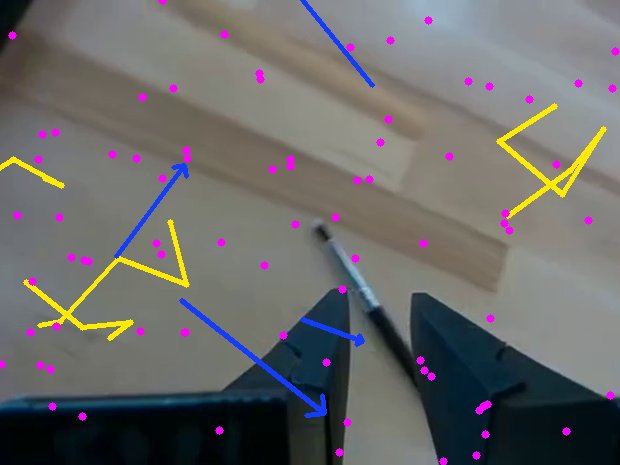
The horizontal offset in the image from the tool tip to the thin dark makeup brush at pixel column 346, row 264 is 1cm left.
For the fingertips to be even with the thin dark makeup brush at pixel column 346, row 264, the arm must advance 5cm.
